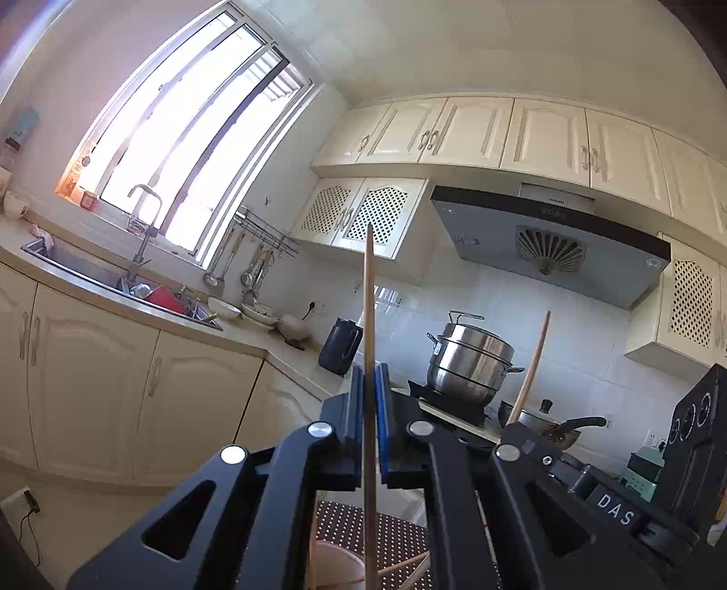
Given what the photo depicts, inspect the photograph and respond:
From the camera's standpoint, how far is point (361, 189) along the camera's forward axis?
1.413 meters

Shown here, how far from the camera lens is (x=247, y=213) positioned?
1336mm

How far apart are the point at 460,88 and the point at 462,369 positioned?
1.410 m

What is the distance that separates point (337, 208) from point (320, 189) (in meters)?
0.261

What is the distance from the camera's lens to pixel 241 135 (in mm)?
1236

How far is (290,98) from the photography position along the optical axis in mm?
1366

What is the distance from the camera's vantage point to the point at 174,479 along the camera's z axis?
728mm

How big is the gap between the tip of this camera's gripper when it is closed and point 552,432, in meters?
0.750

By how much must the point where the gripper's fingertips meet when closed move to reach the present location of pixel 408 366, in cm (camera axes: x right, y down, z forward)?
(21.0, 27.7, 120.2)

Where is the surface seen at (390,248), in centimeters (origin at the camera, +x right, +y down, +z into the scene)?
(10.5, -23.9, 119.1)

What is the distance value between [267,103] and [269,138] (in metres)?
0.252

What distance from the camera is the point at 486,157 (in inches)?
37.13

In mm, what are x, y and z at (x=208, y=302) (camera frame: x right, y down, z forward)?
(-714, -1, 1132)

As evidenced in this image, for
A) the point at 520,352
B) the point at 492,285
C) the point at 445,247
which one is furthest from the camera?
the point at 445,247

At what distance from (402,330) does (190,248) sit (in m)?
1.195

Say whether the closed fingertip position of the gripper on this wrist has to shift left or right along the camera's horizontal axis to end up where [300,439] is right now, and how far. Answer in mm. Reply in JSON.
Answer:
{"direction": "left", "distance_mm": 19}

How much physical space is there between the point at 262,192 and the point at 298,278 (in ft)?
1.932

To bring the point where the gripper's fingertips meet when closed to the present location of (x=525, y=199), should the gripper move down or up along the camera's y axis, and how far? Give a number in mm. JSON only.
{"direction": "up", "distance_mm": 368}

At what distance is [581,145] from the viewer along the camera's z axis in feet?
2.386

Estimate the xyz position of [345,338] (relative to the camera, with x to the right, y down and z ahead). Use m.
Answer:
(-0.084, 0.149, 1.164)

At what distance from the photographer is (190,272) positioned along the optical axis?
46.23 inches

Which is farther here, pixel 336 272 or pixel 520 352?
pixel 336 272

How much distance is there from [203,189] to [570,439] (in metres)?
1.847

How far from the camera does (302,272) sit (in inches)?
68.62

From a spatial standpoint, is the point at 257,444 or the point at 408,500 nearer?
the point at 408,500

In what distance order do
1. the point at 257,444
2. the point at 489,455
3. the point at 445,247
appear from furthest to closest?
the point at 445,247, the point at 257,444, the point at 489,455

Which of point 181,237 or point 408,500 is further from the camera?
point 181,237
